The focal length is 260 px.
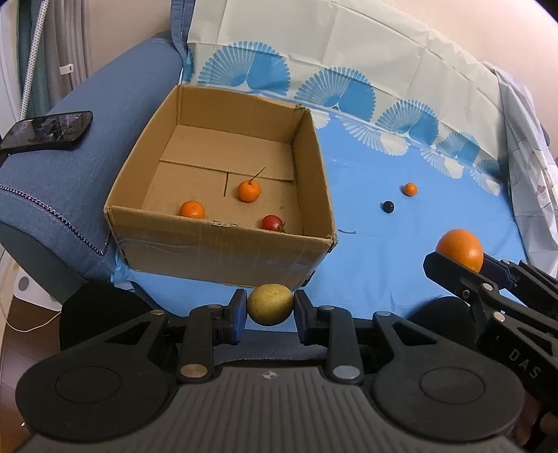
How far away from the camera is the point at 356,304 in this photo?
15.87 inches

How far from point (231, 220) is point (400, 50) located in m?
0.75

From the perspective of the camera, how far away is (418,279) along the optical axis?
1.508 ft

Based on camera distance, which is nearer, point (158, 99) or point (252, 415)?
point (252, 415)

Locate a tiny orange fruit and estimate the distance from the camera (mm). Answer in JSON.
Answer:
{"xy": [411, 189], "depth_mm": 595}

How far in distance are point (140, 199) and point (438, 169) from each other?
0.88 metres

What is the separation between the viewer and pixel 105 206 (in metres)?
0.25

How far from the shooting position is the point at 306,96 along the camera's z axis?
0.71m

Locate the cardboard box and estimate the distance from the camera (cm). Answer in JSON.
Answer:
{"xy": [223, 246], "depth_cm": 30.1}

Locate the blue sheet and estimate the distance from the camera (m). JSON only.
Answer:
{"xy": [401, 265], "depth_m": 0.471}

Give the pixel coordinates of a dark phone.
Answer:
(45,131)

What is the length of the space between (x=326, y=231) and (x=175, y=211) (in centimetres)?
23.3

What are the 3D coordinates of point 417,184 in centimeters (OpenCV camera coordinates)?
(41.8, -13.8, 65.2)

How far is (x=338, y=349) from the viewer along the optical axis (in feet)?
0.23

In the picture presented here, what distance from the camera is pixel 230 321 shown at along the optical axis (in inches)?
3.91

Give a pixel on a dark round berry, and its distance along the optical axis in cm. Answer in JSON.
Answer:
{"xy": [388, 206], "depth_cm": 54.6}

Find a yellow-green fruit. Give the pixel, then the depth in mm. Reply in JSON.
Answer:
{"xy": [269, 304], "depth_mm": 131}

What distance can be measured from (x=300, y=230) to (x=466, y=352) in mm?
373

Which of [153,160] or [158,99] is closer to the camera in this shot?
[153,160]

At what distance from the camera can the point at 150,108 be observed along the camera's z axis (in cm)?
42.5

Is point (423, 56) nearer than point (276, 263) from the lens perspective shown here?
No

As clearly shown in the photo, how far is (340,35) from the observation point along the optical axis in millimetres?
569

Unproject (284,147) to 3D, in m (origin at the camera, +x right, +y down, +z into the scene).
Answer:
(0.028, -0.186, 0.548)
